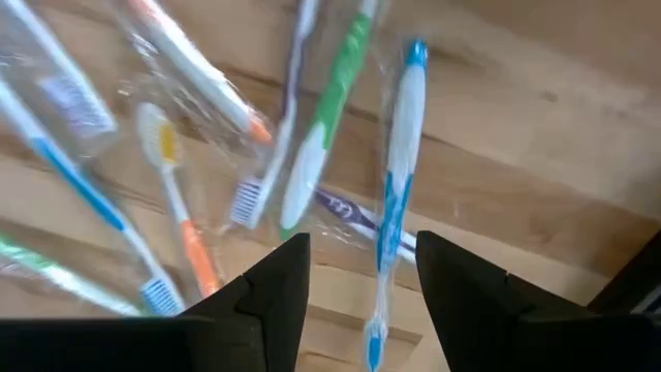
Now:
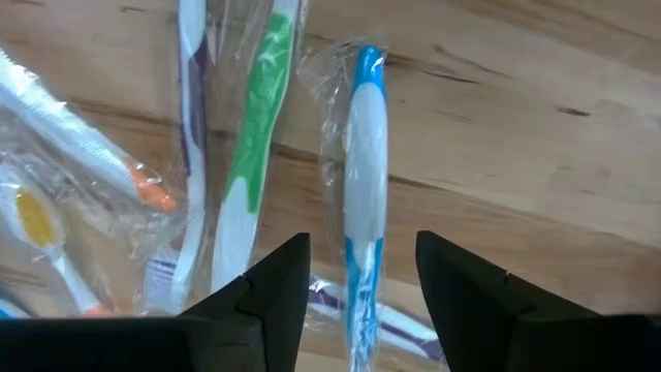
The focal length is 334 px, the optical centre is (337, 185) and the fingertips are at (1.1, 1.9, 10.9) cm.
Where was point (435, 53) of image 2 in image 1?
[461, 47]
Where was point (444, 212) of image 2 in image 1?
[455, 162]
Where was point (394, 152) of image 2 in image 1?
[426, 116]
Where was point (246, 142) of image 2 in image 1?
[327, 101]
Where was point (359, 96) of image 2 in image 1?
[409, 74]
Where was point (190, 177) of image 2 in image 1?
[284, 122]
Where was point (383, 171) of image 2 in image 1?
[419, 127]
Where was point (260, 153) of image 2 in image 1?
[336, 110]
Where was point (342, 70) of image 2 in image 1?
[399, 55]
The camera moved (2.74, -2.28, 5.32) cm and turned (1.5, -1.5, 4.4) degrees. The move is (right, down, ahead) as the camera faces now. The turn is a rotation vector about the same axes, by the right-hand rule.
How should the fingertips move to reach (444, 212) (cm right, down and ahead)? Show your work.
Match in image 1: (455, 162)
Lens distortion: small
With the camera's turn undone = (455, 162) rotated by (-1.5, 1.5, -4.4) degrees = (463, 161)
Shift in y = 161 − 212 = -51 px
Pixels from centre = 161 − 185 = -24 px
Depth = (focal length × move down − pixels from centre × move ahead) / shift = (334 × (-2.28) − (-24) × 5.32) / (-51) = (-761.52 − (-127.68)) / (-51) = -633.84 / (-51) = 12.4 cm
Right of the camera = (x − centre x) × depth / focal length = (444 − 337) × 12.4 / 334 = 4.0 cm
Down from the camera = (y − centre y) × depth / focal length = (212 − 185) × 12.4 / 334 = 1.0 cm
From the fingertips = (right, down, depth) − fingertips = (4.0, 1.0, 12.4) − (1.1, 1.9, 10.9) = (2.9, -0.9, 1.5) cm
Between the fingers? no
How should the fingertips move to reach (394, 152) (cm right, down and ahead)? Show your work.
Match in image 1: (426, 116)
Lens distortion: small
With the camera's turn undone = (426, 116) rotated by (-1.5, 1.5, -4.4) degrees = (430, 118)
Shift in x = 430 − 394 = 36 px
Pixels from centre = 430 − 337 = 93 px
Depth = (focal length × move right − pixels from centre × move ahead) / shift = (334 × 2.74 − 93 × 5.32) / 36 = (915.16 − 494.76) / 36 = 420.4 / 36 = 11.7 cm
Right of the camera = (x − centre x) × depth / focal length = (394 − 337) × 11.7 / 334 = 2.0 cm
Down from the camera = (y − centre y) × depth / focal length = (152 − 185) × 11.7 / 334 = -1.2 cm
From the fingertips = (right, down, depth) − fingertips = (2.0, -1.2, 11.7) − (1.1, 1.9, 10.9) = (0.9, -3.1, 0.8) cm
Between the fingers? no
